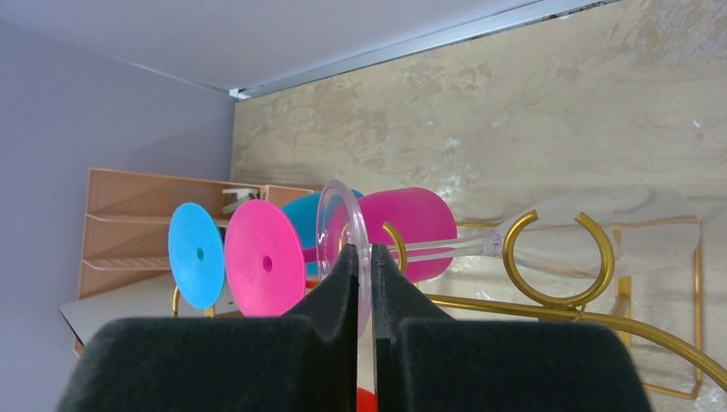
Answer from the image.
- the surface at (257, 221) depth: 0.209 metres
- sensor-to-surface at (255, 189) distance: 0.770 metres
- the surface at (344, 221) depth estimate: 0.169 metres
